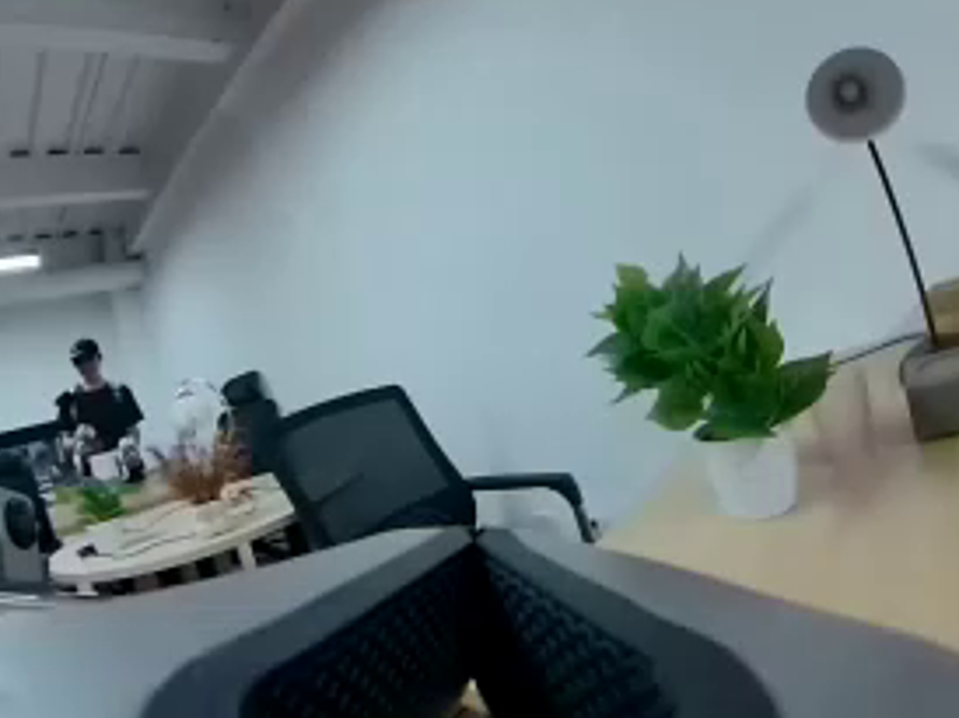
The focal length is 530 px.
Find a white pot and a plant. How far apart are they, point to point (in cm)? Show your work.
White pot: at (750, 474), depth ≈ 47.1 cm
Plant: at (691, 337), depth ≈ 48.3 cm
Offset across the image ≈ 15.0 cm
Depth offset = 48.3 − 47.1 = 1.2 cm
Straight-line distance = √(offset across the image² + depth offset²) = √(15.0² + 1.2²) = 15.0 cm
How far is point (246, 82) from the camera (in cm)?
231.7
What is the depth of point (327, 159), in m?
1.983
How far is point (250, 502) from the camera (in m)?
1.186
